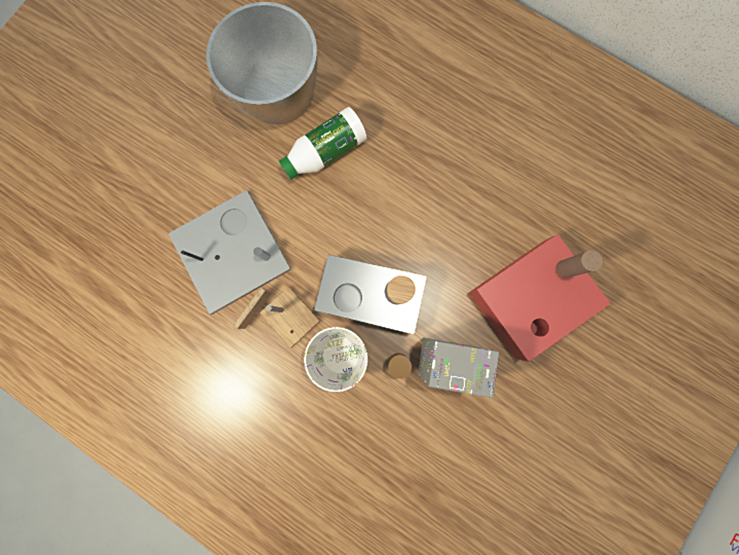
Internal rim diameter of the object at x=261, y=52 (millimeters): 132
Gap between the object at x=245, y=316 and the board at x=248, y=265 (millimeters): 8
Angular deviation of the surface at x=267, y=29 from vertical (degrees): 12
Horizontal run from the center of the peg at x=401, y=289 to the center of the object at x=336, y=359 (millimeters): 115
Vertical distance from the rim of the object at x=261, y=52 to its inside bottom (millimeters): 77
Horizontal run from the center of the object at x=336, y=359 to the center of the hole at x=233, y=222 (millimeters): 239
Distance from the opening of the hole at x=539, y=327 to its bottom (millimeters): 36
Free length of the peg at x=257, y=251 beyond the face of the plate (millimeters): 38
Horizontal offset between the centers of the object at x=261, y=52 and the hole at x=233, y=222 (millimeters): 208
